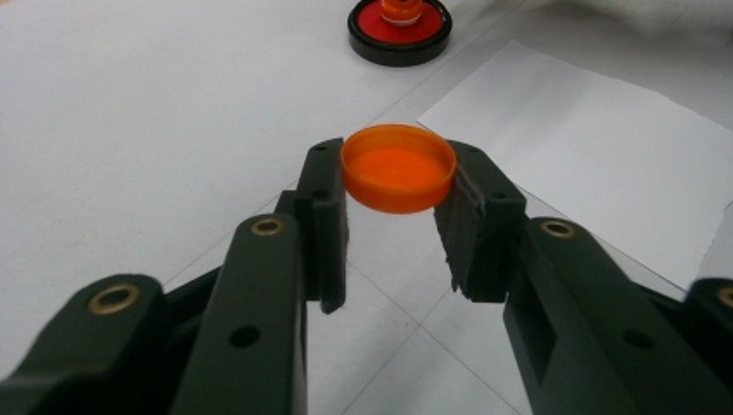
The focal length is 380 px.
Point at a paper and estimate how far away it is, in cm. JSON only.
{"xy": [621, 159], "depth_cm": 19.7}
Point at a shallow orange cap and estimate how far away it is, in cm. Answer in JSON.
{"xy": [398, 159], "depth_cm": 10.7}
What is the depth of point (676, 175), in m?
0.19
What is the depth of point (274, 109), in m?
0.22
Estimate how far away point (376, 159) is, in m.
0.11
